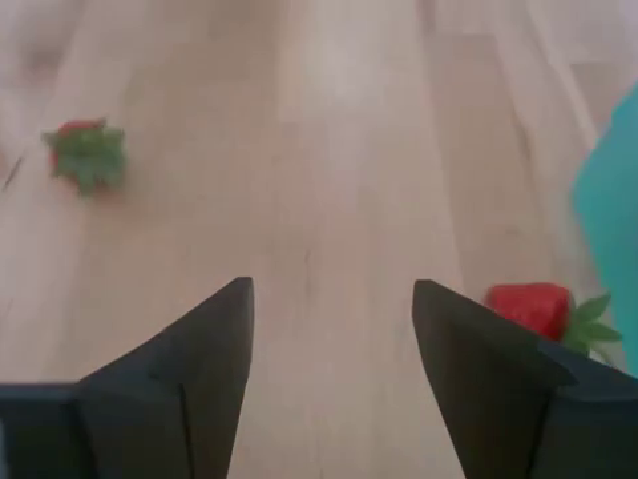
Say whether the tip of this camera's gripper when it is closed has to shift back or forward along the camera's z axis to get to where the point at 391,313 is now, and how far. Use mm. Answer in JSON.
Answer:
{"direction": "forward", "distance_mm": 95}

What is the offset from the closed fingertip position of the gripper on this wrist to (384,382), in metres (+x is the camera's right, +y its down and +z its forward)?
(0.025, 0.044, 0.080)

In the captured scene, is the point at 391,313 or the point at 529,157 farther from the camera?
the point at 529,157

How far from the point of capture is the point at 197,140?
24.7 centimetres

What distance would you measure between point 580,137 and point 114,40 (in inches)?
11.94

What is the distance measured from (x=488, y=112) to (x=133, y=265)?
22.3 cm

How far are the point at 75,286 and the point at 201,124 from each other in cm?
11.5

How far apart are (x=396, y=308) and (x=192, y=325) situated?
0.470 ft

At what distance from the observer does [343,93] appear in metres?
0.27

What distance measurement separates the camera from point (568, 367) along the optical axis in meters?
0.07

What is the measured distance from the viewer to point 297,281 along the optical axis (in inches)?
8.25

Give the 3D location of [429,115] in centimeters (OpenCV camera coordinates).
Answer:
(6.7, -7.5, 26.5)

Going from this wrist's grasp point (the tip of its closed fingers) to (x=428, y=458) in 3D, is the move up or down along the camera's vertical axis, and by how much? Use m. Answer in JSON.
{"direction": "down", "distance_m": 0.070}

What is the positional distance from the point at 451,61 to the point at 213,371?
277 mm

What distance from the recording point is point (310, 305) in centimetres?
20.4

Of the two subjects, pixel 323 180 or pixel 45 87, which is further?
pixel 45 87

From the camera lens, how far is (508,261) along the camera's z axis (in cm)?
22.1

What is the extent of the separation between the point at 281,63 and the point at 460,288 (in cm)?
18.0

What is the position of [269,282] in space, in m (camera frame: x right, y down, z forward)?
(-0.024, 0.021, 0.208)

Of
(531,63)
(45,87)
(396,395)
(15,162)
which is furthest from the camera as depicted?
(531,63)

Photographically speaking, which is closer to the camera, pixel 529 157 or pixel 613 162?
pixel 613 162

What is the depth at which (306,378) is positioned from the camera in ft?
0.62

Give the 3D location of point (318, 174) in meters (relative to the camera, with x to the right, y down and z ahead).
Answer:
(-0.001, -0.036, 0.240)

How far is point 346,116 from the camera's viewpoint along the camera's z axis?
0.858 feet

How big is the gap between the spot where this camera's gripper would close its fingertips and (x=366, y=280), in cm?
10.4

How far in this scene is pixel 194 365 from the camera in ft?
0.21

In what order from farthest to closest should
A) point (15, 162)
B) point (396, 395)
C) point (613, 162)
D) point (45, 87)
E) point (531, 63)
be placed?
point (531, 63)
point (45, 87)
point (15, 162)
point (613, 162)
point (396, 395)
